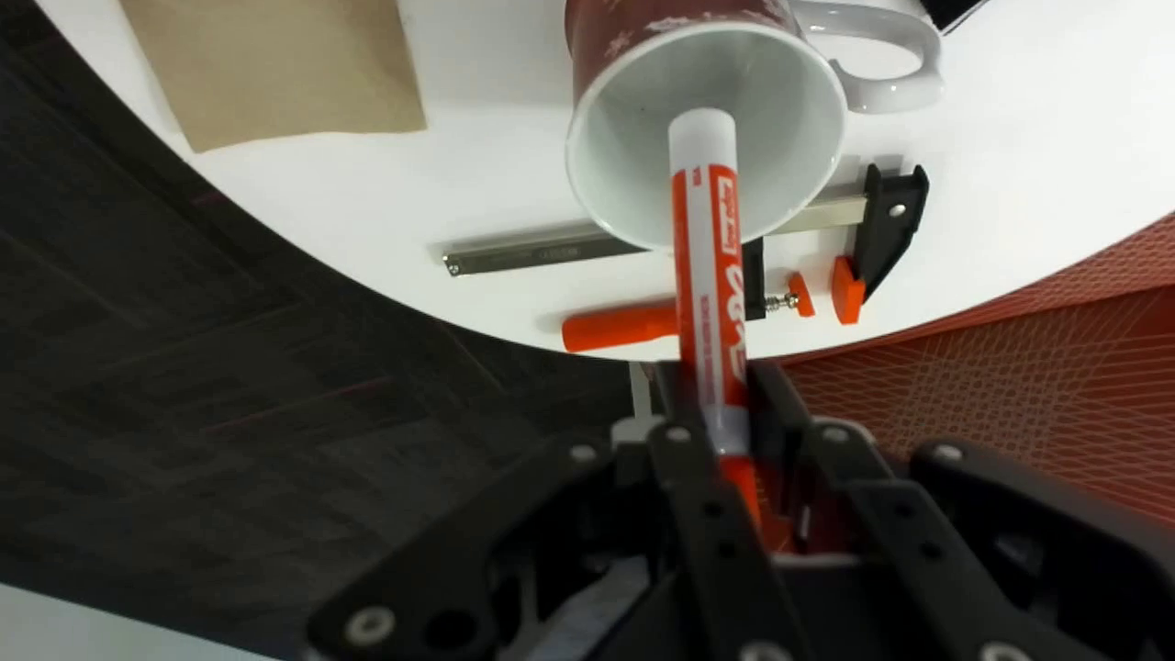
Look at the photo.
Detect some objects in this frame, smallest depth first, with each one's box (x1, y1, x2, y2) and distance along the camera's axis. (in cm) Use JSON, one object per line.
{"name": "brown paper napkin", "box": [121, 0, 426, 151], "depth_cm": 28.9}
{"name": "red and white mug", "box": [565, 0, 943, 252], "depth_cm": 29.5}
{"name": "black object", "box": [853, 164, 929, 301], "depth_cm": 34.6}
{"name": "red mesh chair", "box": [783, 216, 1175, 527], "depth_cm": 89.5}

